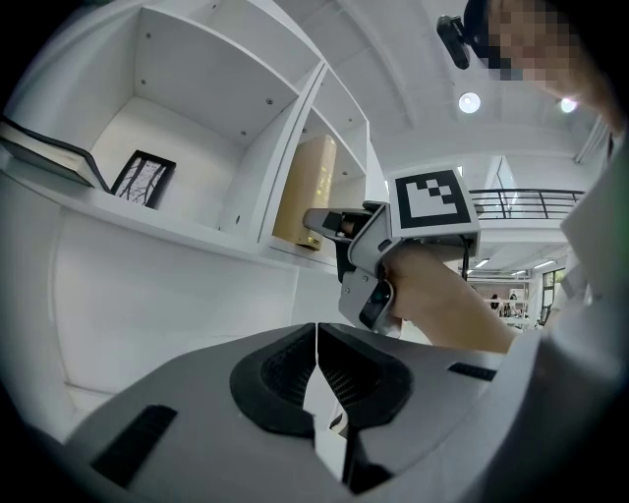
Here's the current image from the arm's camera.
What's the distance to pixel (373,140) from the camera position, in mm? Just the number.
3746
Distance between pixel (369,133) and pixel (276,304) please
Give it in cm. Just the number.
72.6
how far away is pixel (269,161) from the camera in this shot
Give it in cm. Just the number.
18.3
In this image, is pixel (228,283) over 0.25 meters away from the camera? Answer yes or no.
Yes
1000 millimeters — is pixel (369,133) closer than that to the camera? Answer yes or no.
Yes
